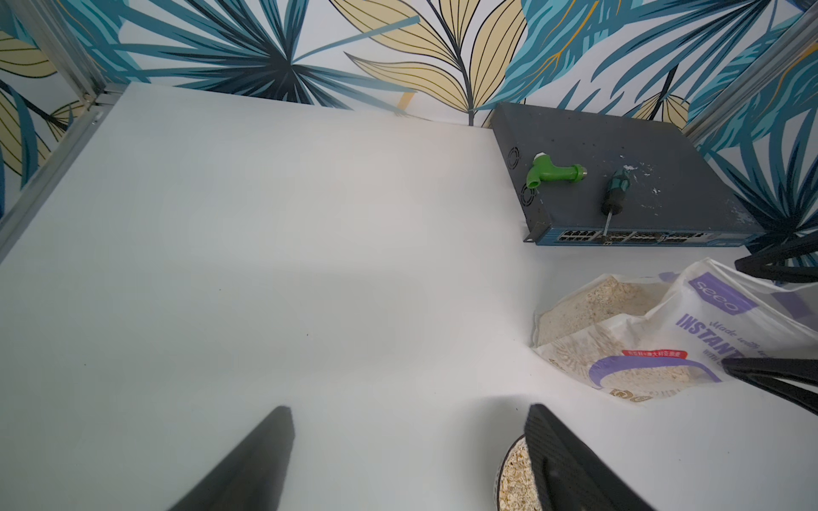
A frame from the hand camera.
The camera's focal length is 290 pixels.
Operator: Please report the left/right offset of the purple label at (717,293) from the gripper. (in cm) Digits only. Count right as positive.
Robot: 22.1
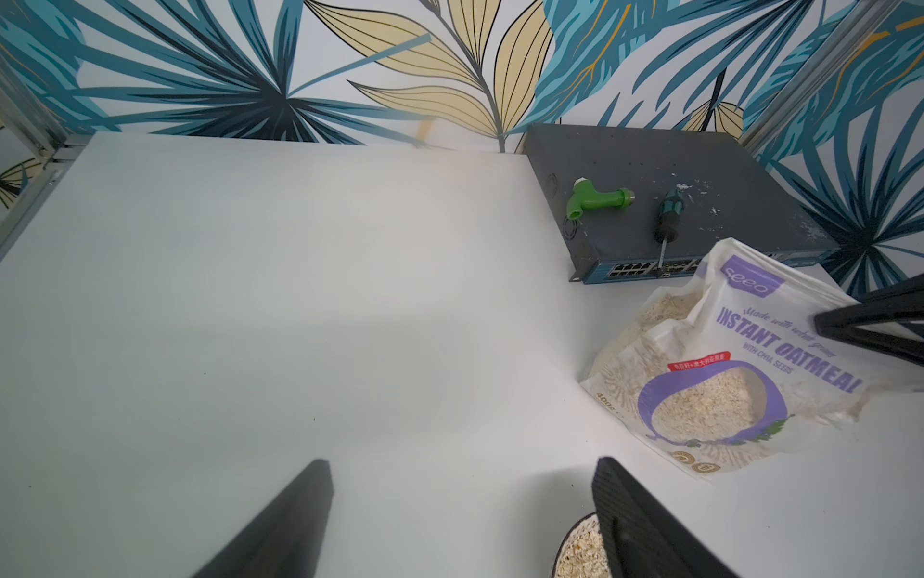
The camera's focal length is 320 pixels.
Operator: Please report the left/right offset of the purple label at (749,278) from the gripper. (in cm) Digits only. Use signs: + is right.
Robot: 19.3
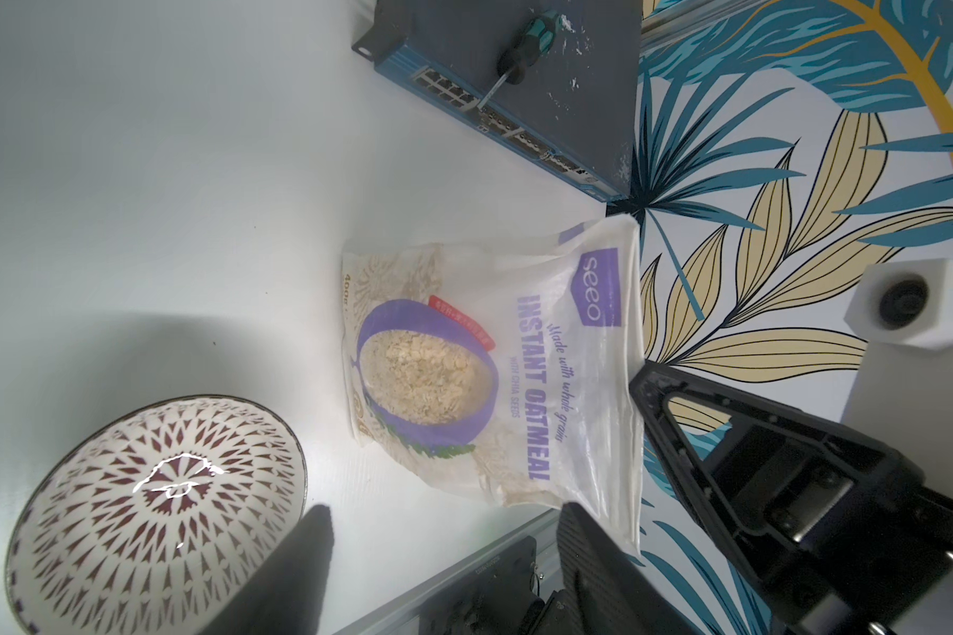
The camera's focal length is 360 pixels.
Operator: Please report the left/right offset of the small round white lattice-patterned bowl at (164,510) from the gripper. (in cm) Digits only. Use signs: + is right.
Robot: -15.8
